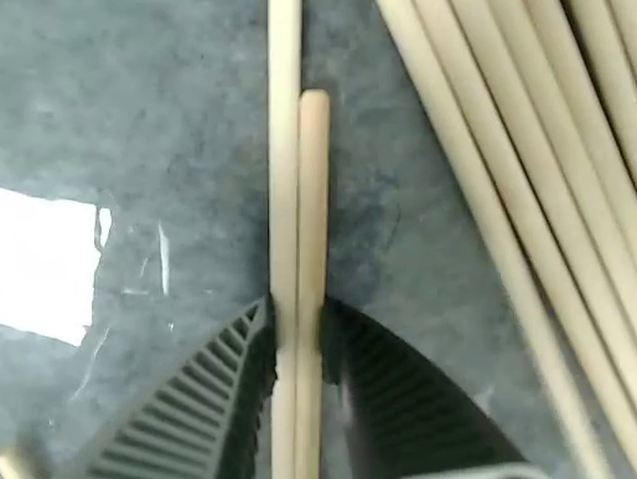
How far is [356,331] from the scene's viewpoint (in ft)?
0.36

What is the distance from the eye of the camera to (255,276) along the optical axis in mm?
120

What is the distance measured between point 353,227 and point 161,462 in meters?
0.06

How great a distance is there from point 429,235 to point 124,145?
0.06m

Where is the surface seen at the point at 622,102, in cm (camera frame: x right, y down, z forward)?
(6.0, -2.7, 11.0)

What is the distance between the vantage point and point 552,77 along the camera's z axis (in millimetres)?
107

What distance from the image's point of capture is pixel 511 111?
0.359 ft

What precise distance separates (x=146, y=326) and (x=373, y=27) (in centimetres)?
7.7

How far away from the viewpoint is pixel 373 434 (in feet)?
0.29

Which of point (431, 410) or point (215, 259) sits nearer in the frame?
point (431, 410)

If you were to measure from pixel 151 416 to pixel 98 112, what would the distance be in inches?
2.20

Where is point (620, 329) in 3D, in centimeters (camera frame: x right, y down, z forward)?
(6.9, 2.0, 12.9)

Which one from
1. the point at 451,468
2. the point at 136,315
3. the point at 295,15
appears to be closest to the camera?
the point at 451,468

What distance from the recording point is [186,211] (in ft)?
0.37

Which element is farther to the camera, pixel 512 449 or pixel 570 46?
pixel 570 46

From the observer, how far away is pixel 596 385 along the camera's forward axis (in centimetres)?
13.4

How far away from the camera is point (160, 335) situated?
123mm

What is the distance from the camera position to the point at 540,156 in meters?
0.11

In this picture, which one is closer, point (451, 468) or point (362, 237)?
point (451, 468)

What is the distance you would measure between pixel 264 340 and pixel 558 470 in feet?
0.30

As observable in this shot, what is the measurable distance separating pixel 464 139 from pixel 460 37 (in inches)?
0.76

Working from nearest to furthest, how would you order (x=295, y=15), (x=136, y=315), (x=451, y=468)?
(x=451, y=468) → (x=295, y=15) → (x=136, y=315)

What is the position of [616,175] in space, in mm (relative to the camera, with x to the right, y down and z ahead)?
(62, -13, 116)
